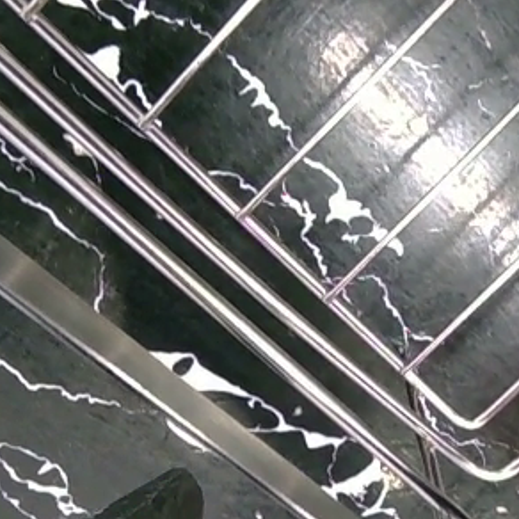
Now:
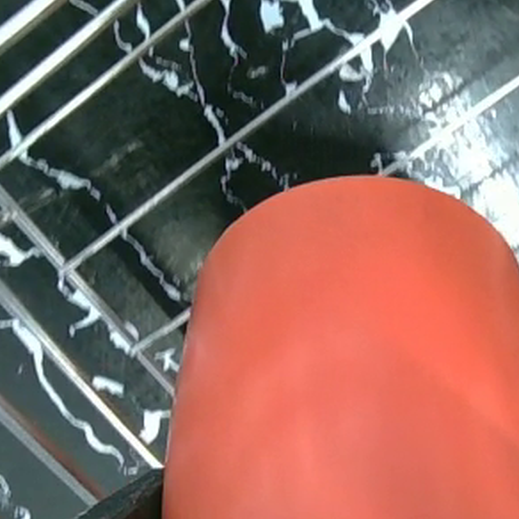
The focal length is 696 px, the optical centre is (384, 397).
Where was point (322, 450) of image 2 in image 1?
out of view
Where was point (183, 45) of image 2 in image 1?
out of view
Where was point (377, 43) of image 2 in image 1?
out of view
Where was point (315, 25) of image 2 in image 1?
out of view
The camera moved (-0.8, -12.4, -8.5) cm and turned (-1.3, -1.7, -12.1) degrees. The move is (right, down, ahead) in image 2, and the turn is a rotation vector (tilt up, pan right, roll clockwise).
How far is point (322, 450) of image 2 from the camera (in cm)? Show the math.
In image 1: out of view, so can't triangulate
Estimated depth ≈ 9.8 cm
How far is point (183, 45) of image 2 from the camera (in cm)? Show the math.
In image 1: out of view, so can't triangulate
Estimated depth ≈ 19.6 cm
